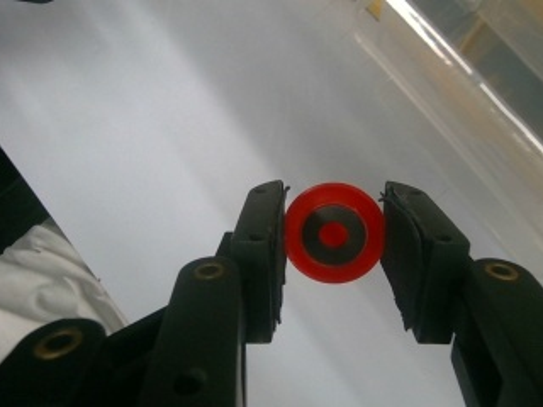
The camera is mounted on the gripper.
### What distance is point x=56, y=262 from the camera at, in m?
The distance from the camera to point x=56, y=262 is 0.417 m.

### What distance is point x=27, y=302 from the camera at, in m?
The distance from the camera to point x=27, y=302 is 0.382 m.

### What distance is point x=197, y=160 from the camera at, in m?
The distance from the camera to point x=197, y=160 is 0.306 m.

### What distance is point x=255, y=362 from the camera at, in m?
The distance from the camera to point x=255, y=362 is 0.276 m.

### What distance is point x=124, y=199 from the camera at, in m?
The distance from the camera to point x=124, y=199 is 0.310 m.

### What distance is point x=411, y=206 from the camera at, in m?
The distance from the camera to point x=411, y=206 is 0.088 m.

